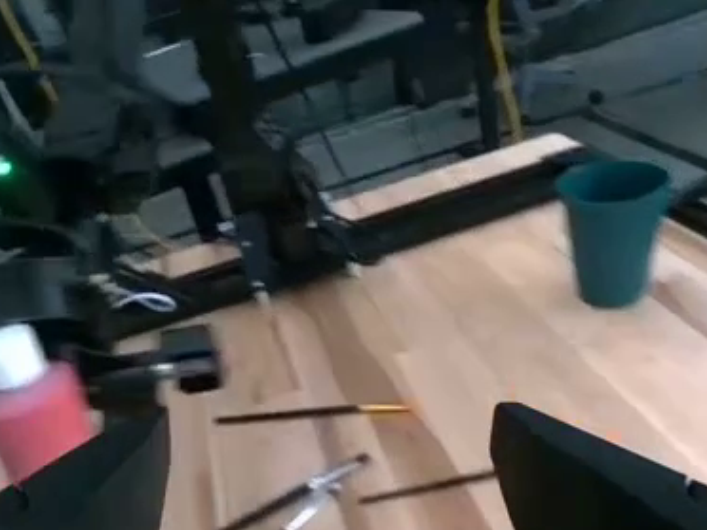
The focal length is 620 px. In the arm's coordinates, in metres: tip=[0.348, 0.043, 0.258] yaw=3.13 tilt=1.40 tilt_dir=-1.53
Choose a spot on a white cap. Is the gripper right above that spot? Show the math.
White cap: pixel (8, 350)
Where the gripper would land: below the image
Error right in the image ~ -0.163 m
Error up in the image ~ 0.159 m
Image right, in the arm's axes = (cos(yaw), sin(yaw)) = (cos(3.13), sin(3.13)) = (-1.000, 0.012)
Image up, in the arm's axes = (-sin(yaw), cos(yaw)) = (-0.012, -1.000)
Move = error right * image right + error up * image up = -0.163 * (-1.000, 0.012) + 0.159 * (-0.012, -1.000) = (0.161, -0.161) m
New position = tip + move = (0.348, 0.043) + (0.161, -0.161) = (0.509, -0.118) m
Distance to move = sqrt(0.161**2 + (-0.161)**2) = 0.228 m
Lined up (within 0.02 m)? 0.228 >= 0.02, so no
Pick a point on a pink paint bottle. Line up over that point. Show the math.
Pink paint bottle: pixel (29, 407)
Where the gripper would land: below the image
Error right in the image ~ -0.161 m
Error up in the image ~ 0.146 m
Image right, in the arm's axes = (cos(yaw), sin(yaw)) = (cos(3.13), sin(3.13)) = (-1.000, 0.012)
Image up, in the arm's axes = (-sin(yaw), cos(yaw)) = (-0.012, -1.000)
Move = error right * image right + error up * image up = -0.161 * (-1.000, 0.012) + 0.146 * (-0.012, -1.000) = (0.159, -0.148) m
New position = tip + move = (0.348, 0.043) + (0.159, -0.148) = (0.507, -0.105) m
Distance to move = sqrt(0.159**2 + (-0.148)**2) = 0.217 m
Lined up before the move (within 0.02 m)? 0.217 >= 0.02, so no
